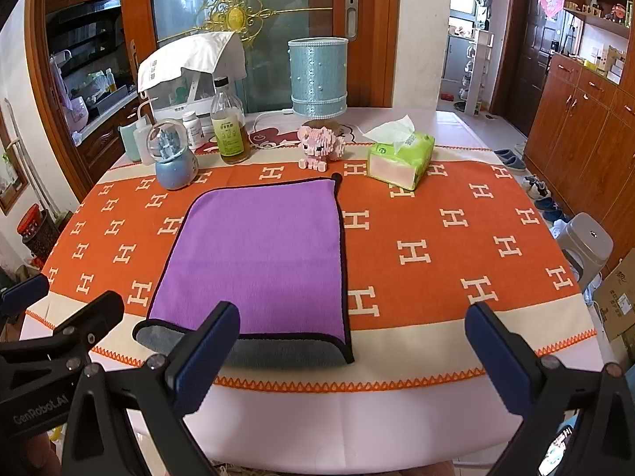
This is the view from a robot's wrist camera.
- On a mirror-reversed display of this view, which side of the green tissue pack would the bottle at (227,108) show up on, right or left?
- right
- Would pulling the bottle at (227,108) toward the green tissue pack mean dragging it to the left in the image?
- no
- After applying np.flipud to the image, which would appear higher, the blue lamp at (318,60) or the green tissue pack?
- the green tissue pack
